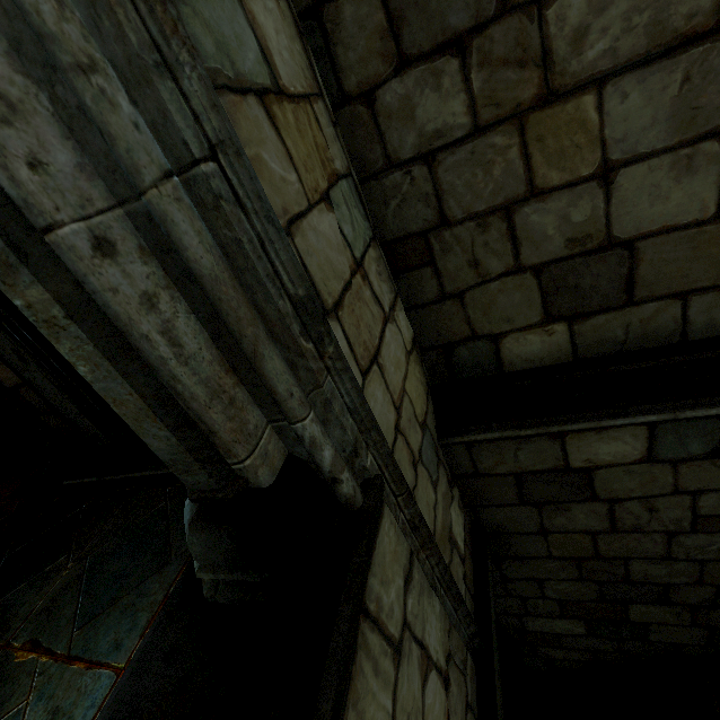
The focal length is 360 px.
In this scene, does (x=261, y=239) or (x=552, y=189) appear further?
(x=552, y=189)

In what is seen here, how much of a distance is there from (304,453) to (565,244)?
5.70 feet

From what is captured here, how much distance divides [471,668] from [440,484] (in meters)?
1.04

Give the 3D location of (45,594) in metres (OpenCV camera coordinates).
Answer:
(-2.37, 1.76, 2.72)

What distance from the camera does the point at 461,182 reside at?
73.2 inches

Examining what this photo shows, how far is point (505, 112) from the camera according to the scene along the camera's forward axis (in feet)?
5.46

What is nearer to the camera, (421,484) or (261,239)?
(261,239)

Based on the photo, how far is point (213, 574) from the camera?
111 cm

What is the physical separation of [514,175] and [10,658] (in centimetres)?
420

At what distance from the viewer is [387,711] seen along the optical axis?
1134 mm

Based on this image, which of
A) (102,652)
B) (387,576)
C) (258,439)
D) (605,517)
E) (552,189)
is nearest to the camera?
(258,439)

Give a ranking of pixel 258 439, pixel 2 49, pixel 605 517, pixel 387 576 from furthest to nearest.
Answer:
pixel 605 517 → pixel 387 576 → pixel 258 439 → pixel 2 49

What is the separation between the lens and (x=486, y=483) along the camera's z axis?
261 centimetres

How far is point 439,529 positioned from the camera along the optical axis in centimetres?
209

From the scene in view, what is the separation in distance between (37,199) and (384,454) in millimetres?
1217

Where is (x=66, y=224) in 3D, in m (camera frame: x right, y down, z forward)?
(-0.59, -0.27, 0.72)

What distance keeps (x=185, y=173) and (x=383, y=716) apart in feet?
5.33

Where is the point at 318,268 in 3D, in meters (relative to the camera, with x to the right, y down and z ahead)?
(-0.15, -0.34, 1.32)

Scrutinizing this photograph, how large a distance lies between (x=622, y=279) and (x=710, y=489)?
146cm

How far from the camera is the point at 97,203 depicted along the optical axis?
0.78 m

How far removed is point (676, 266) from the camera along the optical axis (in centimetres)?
187

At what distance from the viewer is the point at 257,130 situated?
114cm

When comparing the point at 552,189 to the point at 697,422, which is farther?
the point at 697,422
